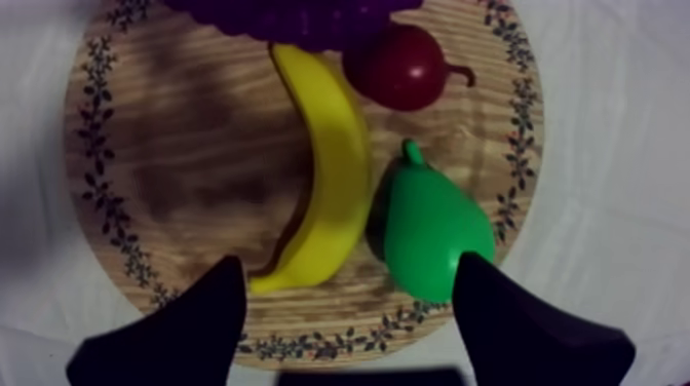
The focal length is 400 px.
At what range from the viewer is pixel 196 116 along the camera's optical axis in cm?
22.3

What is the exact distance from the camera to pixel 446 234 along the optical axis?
0.217 meters

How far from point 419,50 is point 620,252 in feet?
1.076

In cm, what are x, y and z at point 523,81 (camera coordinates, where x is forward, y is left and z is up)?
(25.4, -12.7, 8.1)

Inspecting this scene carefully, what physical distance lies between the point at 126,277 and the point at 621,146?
1.403 feet

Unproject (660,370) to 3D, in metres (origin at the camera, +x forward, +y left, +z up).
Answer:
(0.479, -0.554, -0.306)

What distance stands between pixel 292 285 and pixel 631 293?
0.405 metres

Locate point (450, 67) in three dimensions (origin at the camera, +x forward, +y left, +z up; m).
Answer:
(0.220, -0.062, 0.076)

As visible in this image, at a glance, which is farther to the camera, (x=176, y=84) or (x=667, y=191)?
(x=667, y=191)

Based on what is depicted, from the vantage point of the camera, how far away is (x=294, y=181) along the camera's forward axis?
0.247 m

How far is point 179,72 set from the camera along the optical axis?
0.695 feet

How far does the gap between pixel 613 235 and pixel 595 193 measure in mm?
65

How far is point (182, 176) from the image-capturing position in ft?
0.754

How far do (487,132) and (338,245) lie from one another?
0.131 m

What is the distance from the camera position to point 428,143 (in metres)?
0.259

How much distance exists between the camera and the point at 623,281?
1.192 feet

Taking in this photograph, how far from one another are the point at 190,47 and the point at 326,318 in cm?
20.1

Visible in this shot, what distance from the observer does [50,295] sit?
0.750 ft

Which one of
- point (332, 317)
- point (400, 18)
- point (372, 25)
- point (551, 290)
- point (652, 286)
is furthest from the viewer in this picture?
point (652, 286)

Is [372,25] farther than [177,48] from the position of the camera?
No

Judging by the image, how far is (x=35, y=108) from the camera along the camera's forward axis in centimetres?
19.7

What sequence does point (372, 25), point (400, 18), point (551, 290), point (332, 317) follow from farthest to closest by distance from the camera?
point (551, 290) > point (332, 317) > point (400, 18) > point (372, 25)

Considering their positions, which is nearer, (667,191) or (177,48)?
(177,48)
